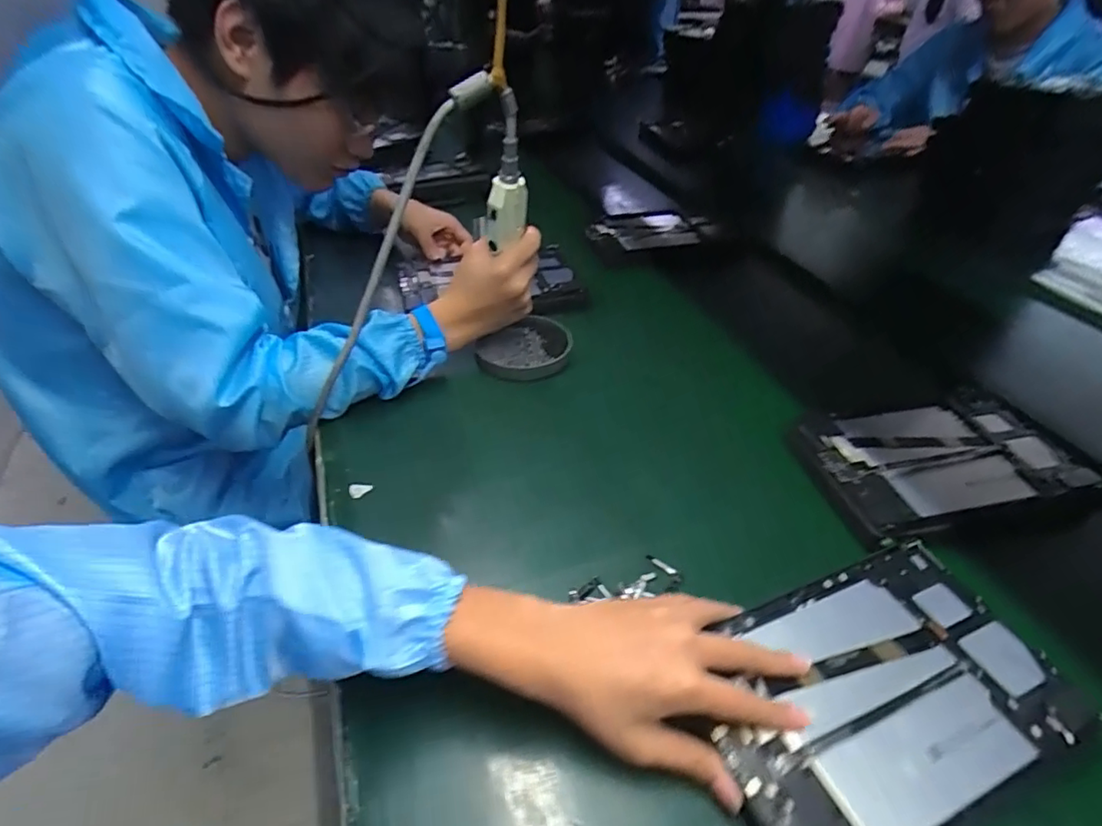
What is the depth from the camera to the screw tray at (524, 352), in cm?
70.6
